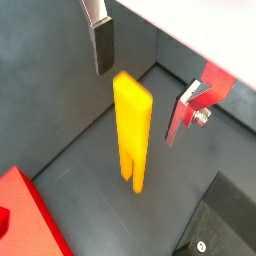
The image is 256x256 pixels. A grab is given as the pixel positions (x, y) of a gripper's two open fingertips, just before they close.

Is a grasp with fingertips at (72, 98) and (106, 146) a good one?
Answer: No

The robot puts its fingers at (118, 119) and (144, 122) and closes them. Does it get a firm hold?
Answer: No

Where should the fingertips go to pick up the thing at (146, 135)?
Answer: [[101, 123], [160, 113]]

